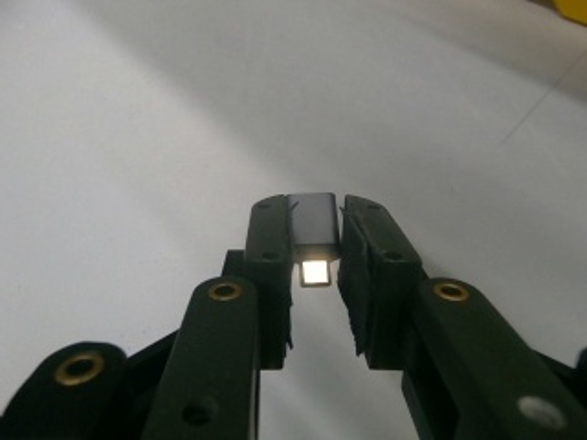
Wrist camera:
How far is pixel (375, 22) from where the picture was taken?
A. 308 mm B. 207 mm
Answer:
B
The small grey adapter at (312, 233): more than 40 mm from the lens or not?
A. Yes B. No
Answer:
A
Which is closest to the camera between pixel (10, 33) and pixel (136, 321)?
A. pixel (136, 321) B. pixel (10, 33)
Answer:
A
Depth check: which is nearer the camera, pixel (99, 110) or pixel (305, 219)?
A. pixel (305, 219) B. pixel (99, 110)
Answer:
A
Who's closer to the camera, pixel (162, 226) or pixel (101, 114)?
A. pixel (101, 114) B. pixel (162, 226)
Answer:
B
